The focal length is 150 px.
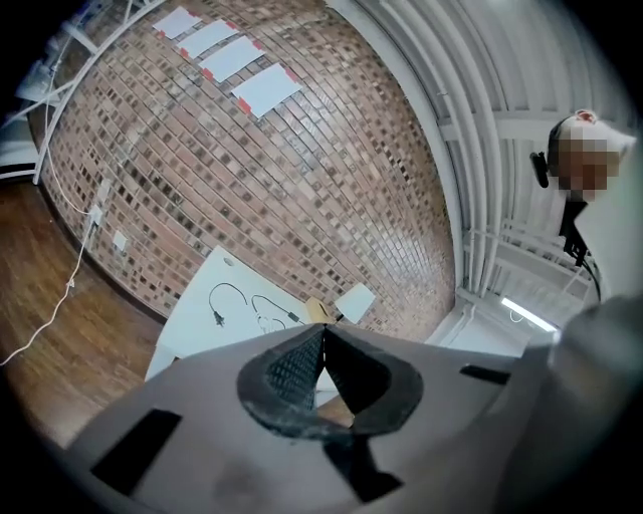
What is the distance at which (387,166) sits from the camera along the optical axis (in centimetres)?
90.4

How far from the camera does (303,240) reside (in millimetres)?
877

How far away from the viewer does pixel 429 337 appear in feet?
9.100

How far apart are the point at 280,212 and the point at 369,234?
622 mm

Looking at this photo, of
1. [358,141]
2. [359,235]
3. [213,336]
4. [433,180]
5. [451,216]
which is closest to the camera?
[213,336]

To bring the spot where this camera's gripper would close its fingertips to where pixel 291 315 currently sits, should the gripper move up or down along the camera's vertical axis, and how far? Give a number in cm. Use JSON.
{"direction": "down", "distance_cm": 26.8}

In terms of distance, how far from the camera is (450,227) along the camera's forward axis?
1519 millimetres

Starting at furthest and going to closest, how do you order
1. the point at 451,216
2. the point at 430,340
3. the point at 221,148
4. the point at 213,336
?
the point at 430,340 > the point at 451,216 > the point at 221,148 > the point at 213,336

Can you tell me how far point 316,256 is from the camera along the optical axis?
94.8cm

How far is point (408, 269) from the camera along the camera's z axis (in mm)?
1405

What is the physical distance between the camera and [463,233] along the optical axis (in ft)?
5.794

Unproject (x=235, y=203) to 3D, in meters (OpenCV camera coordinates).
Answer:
(-0.429, -0.241, 0.668)

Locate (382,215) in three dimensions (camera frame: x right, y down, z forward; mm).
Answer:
(427, -266, 1032)

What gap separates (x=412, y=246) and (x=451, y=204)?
79.8 centimetres

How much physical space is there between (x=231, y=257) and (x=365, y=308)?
28.97 inches

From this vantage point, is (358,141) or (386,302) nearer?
(358,141)

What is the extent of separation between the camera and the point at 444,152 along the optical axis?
1.081 meters

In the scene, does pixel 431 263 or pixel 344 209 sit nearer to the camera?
pixel 344 209

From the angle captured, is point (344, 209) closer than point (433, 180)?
Yes

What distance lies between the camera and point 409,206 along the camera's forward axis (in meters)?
1.110

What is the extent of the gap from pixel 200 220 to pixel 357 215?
894 millimetres

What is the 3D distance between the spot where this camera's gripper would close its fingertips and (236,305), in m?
0.507

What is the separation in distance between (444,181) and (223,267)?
1.934m

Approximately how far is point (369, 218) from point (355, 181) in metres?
0.270

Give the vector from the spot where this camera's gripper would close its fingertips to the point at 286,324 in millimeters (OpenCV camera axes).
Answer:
(-172, 279, 534)

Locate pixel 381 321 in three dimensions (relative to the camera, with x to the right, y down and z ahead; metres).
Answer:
(0.663, 0.791, 1.568)

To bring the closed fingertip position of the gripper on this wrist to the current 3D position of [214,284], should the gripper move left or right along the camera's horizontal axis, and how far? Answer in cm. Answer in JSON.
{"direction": "left", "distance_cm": 39.2}
